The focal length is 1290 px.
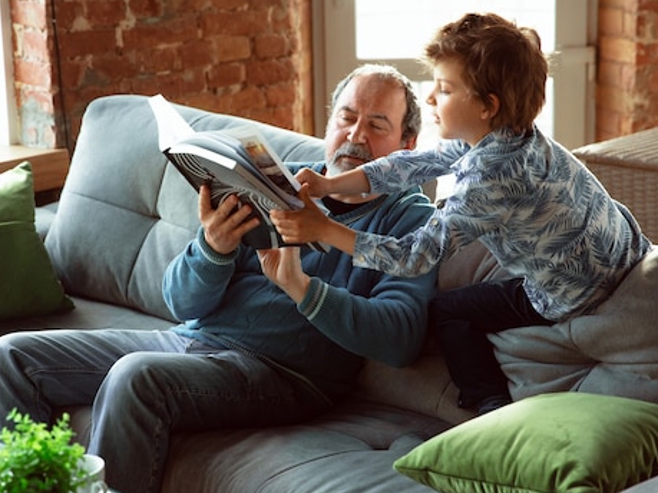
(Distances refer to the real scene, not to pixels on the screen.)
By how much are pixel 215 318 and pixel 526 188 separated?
2.43 ft

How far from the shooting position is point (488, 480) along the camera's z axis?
6.56 feet

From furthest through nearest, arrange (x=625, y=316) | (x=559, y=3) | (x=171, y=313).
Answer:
(x=559, y=3) > (x=171, y=313) > (x=625, y=316)

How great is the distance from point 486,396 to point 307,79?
2.37 meters

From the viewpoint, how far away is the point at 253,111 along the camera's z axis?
4.33 m

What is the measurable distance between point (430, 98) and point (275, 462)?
703 mm

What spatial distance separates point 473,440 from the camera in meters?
2.05

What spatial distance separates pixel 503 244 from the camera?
226cm

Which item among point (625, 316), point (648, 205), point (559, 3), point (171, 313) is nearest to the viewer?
point (625, 316)

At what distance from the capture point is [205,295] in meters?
2.56

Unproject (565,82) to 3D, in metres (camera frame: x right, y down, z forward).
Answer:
(0.80, -0.55, 4.39)

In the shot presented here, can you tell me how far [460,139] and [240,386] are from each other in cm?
63

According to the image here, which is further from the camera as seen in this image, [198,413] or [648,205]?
[648,205]

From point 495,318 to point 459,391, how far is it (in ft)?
0.57

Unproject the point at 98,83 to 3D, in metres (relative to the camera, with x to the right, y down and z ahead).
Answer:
(-0.70, -0.49, 3.91)

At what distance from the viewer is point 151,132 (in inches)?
126

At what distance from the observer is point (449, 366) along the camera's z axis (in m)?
2.45

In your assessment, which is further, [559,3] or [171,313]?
[559,3]

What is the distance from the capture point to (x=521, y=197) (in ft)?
7.18

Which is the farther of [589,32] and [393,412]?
[589,32]

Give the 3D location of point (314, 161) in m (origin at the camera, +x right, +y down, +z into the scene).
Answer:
(-0.03, -0.19, 2.81)

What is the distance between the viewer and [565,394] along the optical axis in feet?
7.05

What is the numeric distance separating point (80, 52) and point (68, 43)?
5 cm
